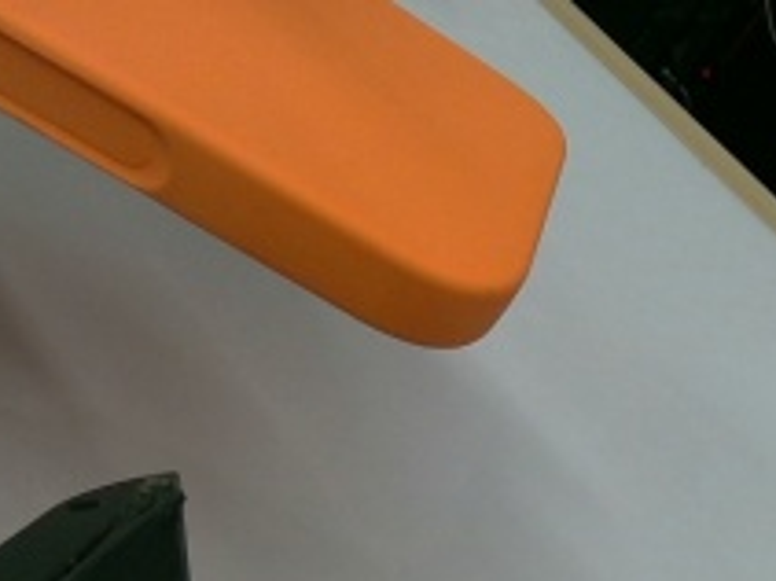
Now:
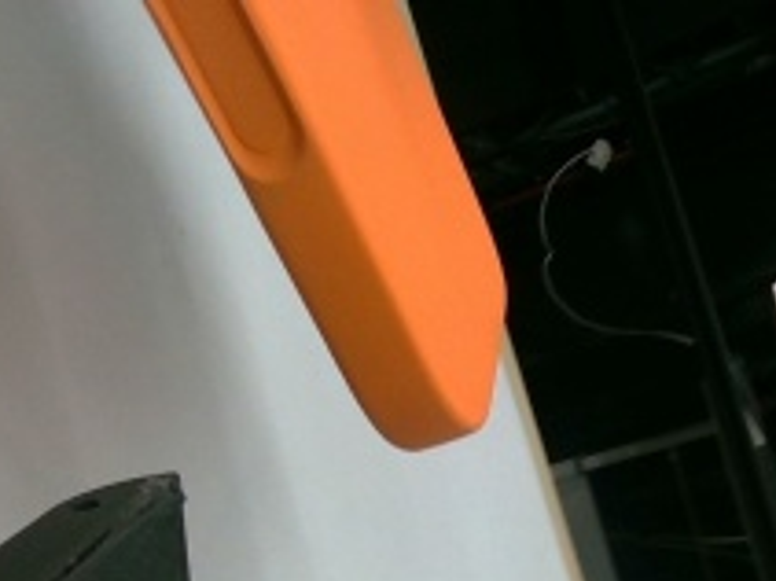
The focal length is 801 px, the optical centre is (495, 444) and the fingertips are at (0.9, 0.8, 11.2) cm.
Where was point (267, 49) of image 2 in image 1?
[90, 80]
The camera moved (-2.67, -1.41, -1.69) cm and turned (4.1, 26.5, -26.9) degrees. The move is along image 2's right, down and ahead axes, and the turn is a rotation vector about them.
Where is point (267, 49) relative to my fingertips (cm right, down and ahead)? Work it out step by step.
In image 1: (90, 80)
Lens distortion: small
Corrected for the turn = (90, 80) rotated by (-4.1, -26.5, 26.9) degrees = (-192, -261)
Disparity in x = -192 - 267 = -459 px
Pixels from centre = -192 - 495 = -687 px
Depth = (focal length * move right - pixels from centre * move ahead) / disparity = (801 * (-2.67) - (-687) * (-1.69)) / (-459) = (-2138.67 - 1161.03) / (-459) = -3299.7 / (-459) = 7.2 cm
Right of the camera = (x - centre x) * depth / focal length = (267 - 495) * 7.2 / 801 = -2.0 cm
Down from the camera = (y - centre y) * depth / focal length = (49 - 444) * 7.2 / 801 = -3.6 cm
Offset = (right, down, depth) - fingertips = (-2.0, -3.6, 7.2) - (0.9, 0.8, 11.2) = (-2.9, -4.4, -4.0) cm
Between the fingers? no
